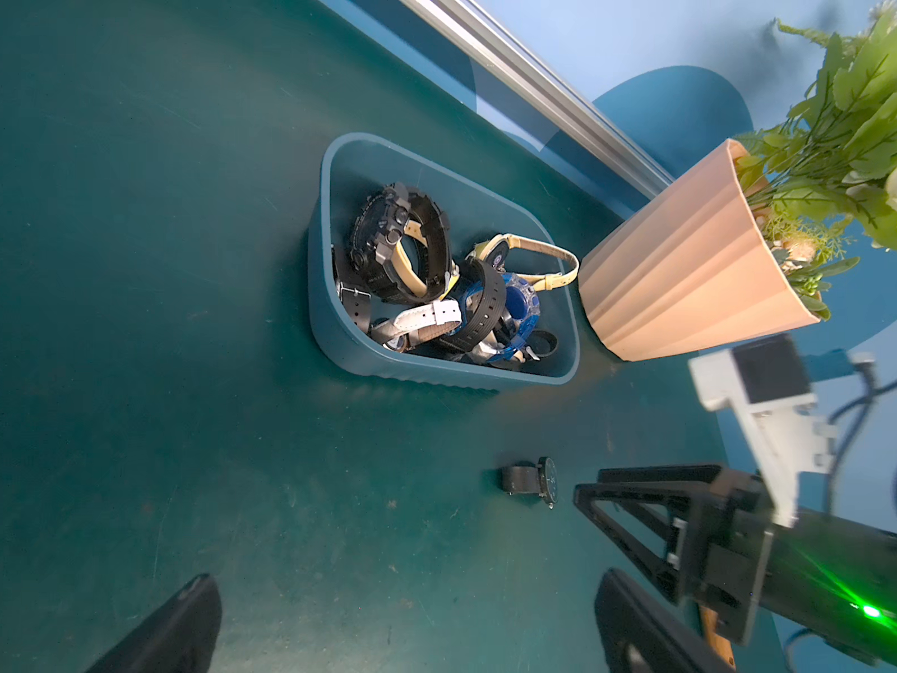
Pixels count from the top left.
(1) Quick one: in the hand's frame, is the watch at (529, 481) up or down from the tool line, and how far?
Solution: Down: 14.6 cm
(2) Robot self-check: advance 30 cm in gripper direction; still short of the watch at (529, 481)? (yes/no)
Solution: No
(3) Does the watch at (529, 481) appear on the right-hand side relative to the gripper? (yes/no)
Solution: Yes
